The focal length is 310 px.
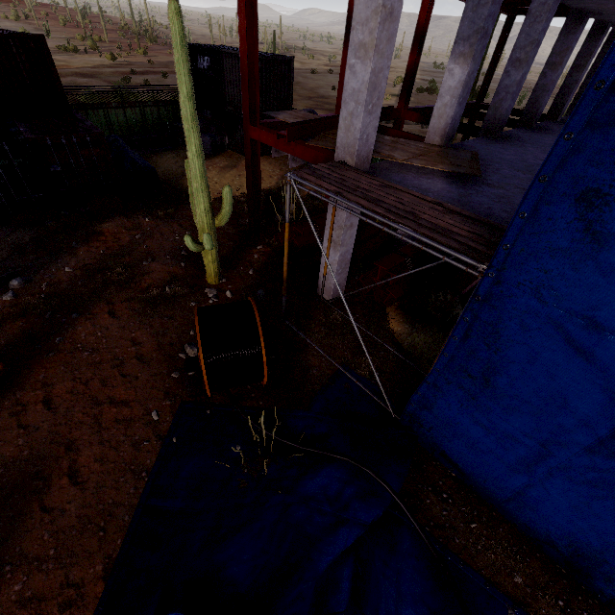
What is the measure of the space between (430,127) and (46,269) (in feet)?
40.6

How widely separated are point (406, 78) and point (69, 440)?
16344 millimetres

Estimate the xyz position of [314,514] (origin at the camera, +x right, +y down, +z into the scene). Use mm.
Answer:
(118, 3401, 5051)

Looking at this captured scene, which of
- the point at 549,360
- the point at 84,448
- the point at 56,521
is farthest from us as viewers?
the point at 84,448

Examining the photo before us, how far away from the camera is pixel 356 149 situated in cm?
659

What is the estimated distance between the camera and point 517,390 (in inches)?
168

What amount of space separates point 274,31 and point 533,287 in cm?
5508

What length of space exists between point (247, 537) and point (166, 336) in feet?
16.3

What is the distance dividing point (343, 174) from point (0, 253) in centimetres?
1126

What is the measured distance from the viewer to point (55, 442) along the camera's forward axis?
18.9 ft

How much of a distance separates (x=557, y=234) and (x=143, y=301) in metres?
9.15

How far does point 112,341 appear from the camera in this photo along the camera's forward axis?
300 inches

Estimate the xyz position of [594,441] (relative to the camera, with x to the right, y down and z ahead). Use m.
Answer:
(3.55, 1.66, 3.80)

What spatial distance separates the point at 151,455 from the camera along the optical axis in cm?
572

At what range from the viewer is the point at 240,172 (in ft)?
52.4

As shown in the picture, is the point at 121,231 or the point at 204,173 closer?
the point at 204,173

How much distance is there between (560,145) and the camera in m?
2.93

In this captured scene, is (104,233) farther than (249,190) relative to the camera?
Yes

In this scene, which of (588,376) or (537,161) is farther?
(537,161)

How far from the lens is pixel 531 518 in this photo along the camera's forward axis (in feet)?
16.3

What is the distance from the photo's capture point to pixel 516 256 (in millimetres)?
3594

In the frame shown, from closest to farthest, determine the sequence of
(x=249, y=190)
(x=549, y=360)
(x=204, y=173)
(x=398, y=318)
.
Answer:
1. (x=549, y=360)
2. (x=204, y=173)
3. (x=398, y=318)
4. (x=249, y=190)

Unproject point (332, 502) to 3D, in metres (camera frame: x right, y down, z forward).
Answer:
(0.40, 3.21, 5.08)
